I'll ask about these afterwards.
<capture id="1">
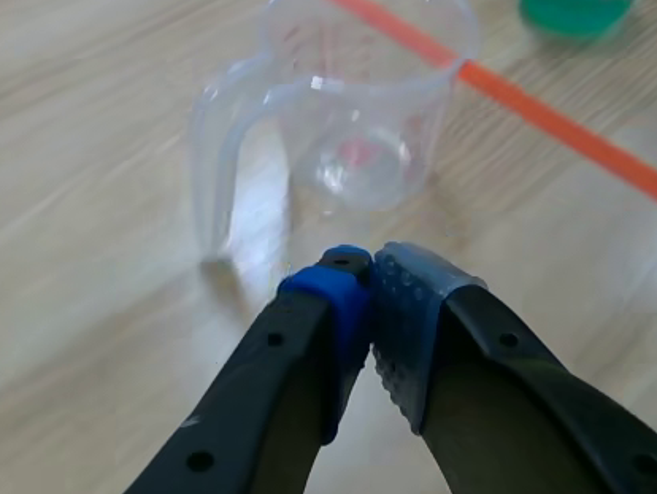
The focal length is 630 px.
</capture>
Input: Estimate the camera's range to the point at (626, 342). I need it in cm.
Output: 27.0
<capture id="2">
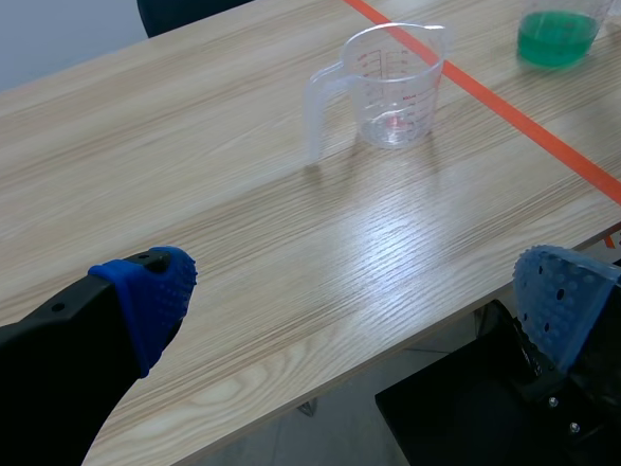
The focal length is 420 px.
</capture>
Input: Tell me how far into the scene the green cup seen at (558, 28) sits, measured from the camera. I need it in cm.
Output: 41.8
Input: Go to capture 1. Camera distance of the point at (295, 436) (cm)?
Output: 9.0
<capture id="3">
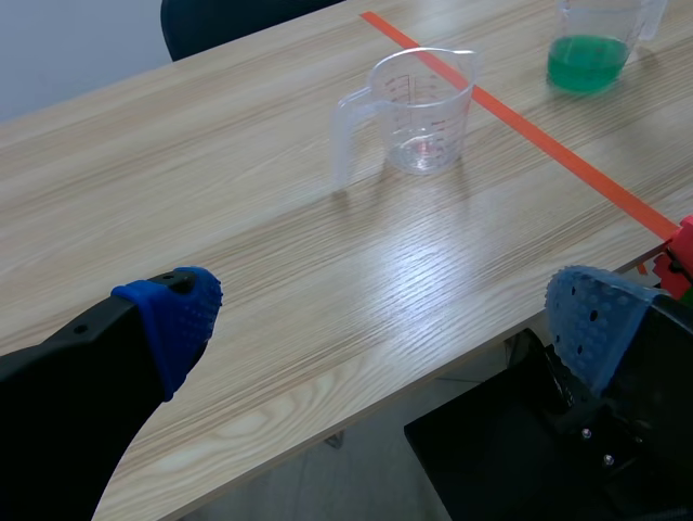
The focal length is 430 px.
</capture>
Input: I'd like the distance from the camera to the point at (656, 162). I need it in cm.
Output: 38.0
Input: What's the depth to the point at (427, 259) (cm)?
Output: 35.1
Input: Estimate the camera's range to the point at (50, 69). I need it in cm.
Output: 73.1
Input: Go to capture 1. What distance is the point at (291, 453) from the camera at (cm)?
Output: 8.7
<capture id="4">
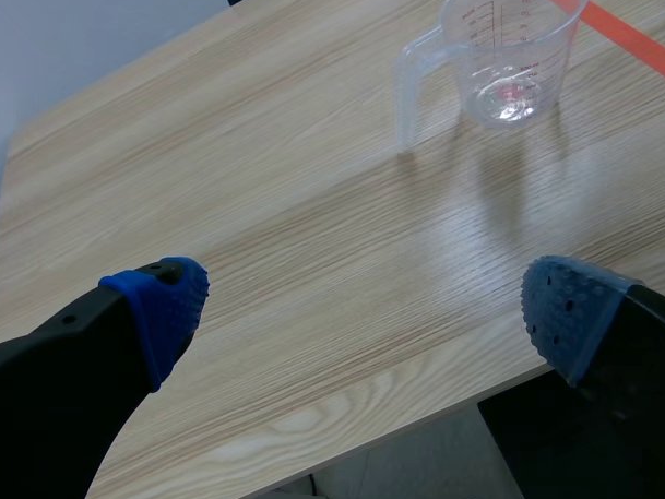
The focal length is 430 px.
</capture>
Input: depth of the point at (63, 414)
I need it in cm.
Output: 7.0
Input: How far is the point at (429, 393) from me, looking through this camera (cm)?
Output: 26.0
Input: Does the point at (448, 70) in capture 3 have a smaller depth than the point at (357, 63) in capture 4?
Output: yes
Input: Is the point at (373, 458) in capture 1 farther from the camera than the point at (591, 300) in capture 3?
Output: yes
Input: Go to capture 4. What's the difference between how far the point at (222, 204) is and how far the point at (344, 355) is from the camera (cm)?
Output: 11.2
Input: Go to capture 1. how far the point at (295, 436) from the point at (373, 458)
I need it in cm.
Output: 15.7
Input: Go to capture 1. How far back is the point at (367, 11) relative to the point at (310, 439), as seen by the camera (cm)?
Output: 20.3
